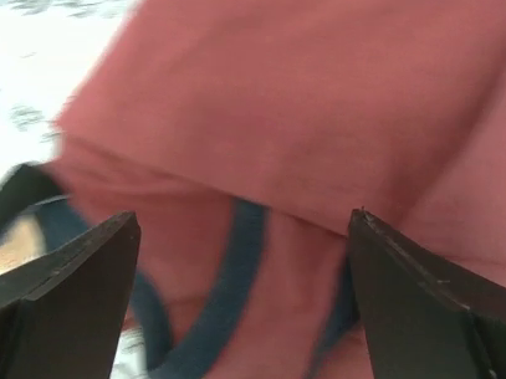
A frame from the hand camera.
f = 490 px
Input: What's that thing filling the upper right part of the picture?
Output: It's a piece of smooth reddish fabric, which could be part of a bag.
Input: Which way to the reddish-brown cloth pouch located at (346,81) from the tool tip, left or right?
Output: Right, I think.
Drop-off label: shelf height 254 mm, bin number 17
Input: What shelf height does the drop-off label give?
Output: The label gives a shelf height of 254 mm.
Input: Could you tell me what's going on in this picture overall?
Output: A large piece of reddish fabric, possibly a bag, fills most of the view, with dark blue strap-like bands near the bottom. Two dark gripper fingers reach in from the lower left and lower right corners. A pale, blurry patterned surface shows at the upper left.
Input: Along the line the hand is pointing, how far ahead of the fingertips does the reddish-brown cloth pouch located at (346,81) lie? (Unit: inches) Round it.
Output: 3 inches in the pointing direction.
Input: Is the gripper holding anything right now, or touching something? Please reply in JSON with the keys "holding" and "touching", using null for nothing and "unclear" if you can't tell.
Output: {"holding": null, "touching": "unclear"}
